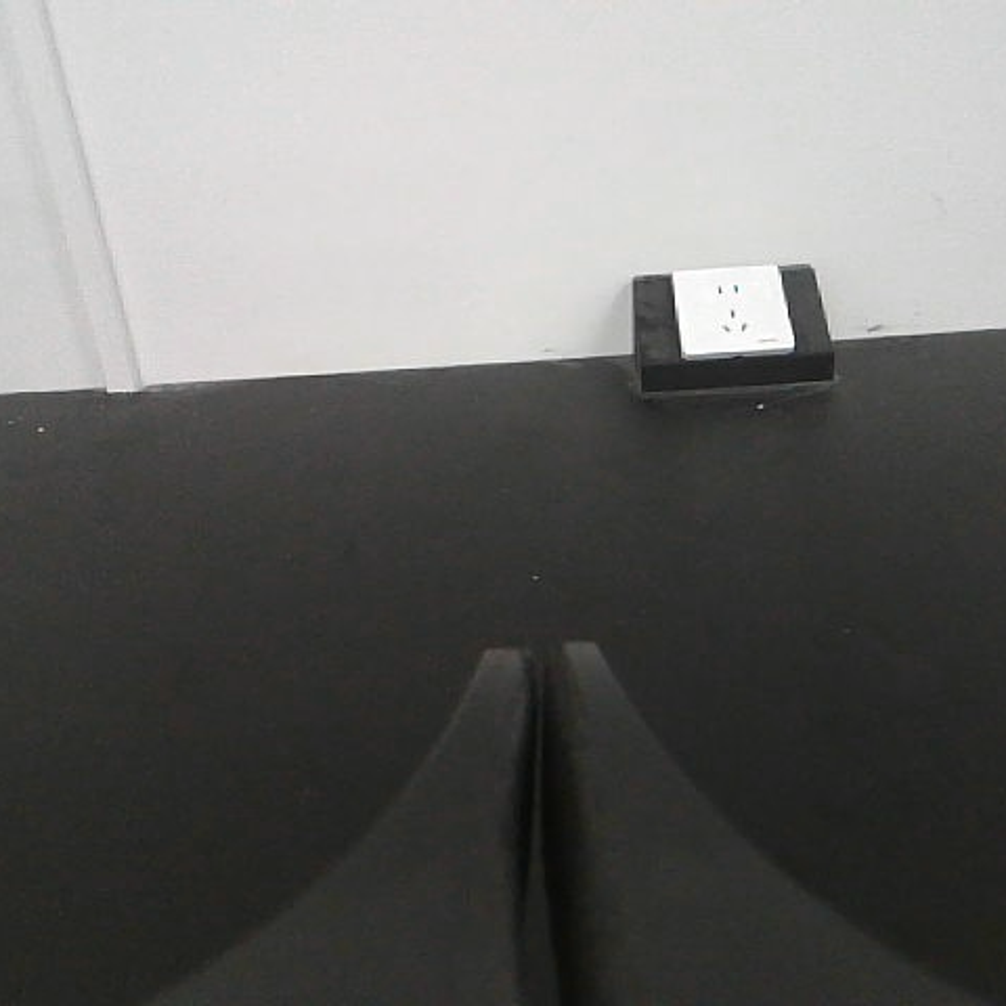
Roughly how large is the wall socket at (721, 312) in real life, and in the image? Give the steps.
Physical size ~ 8.4 cm
Edges: (677, 315), (786, 308)
Apparent size = sqrt((786 - 677)**2 + (315 - 308)**2) = 109 px
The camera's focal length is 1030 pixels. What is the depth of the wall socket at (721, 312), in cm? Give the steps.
Depth = focal length * physical size / apparent size = 1030 * 8.4 / 109 = 79.4 cm
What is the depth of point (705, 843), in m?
0.077
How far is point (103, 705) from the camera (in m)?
0.483
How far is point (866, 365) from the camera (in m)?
0.806
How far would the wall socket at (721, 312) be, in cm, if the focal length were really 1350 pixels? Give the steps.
Depth = focal length * physical size / apparent size = 1350 * 8.4 / 109 = 104.0 cm
